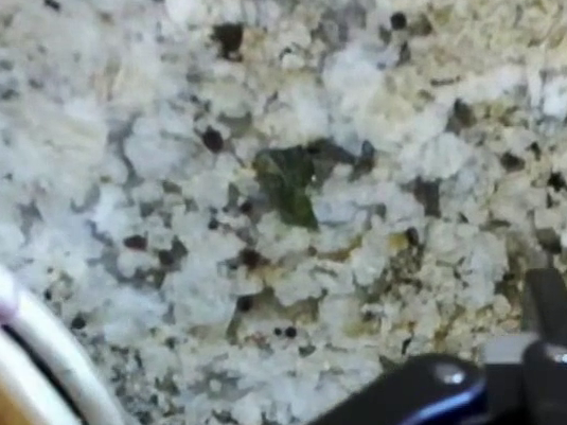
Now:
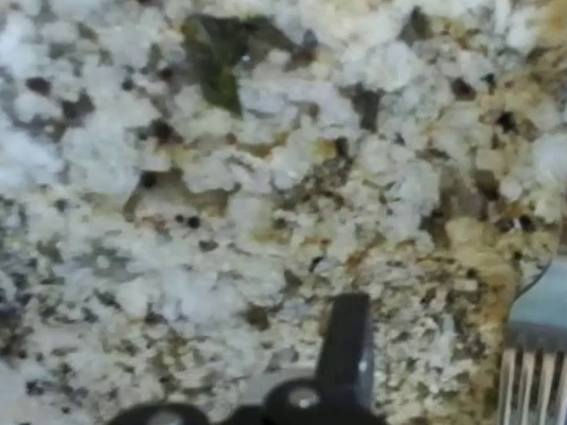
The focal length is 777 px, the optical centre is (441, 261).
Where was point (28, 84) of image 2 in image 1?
[126, 243]
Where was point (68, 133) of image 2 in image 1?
[167, 278]
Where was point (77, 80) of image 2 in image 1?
[169, 230]
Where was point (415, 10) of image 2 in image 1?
[457, 102]
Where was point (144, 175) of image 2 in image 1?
[240, 300]
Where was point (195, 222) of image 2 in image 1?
[292, 331]
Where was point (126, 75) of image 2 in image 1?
[211, 216]
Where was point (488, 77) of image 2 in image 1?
[532, 146]
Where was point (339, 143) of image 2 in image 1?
[409, 234]
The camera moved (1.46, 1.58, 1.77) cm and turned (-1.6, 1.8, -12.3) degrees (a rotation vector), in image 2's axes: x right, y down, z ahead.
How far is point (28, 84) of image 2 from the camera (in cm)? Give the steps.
Match in image 1: (126, 243)
Lens distortion: small
With the camera's turn undone = (126, 243) rotated by (1.6, -1.8, 12.3) degrees = (110, 151)
Shift in x = 110 - 28 = 82 px
Pixels from centre = 110 - 441 = -331 px
Depth = (focal length × move right - pixels from centre × move ahead) / shift = (777 × 1.46 - (-331) × 1.77) / 82 = (1134.42 - (-585.87)) / 82 = 1720.29 / 82 = 21.0 cm
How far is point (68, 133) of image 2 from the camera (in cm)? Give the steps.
Match in image 1: (167, 278)
Lens distortion: small
With the camera's turn undone = (167, 278) rotated by (1.6, -1.8, 12.3) degrees = (144, 194)
Shift in x = 144 - 68 = 76 px
Pixels from centre = 144 - 441 = -297 px
Depth = (focal length × move right - pixels from centre × move ahead) / shift = (777 × 1.46 - (-297) × 1.77) / 76 = (1134.42 - (-525.69)) / 76 = 1660.11 / 76 = 21.8 cm
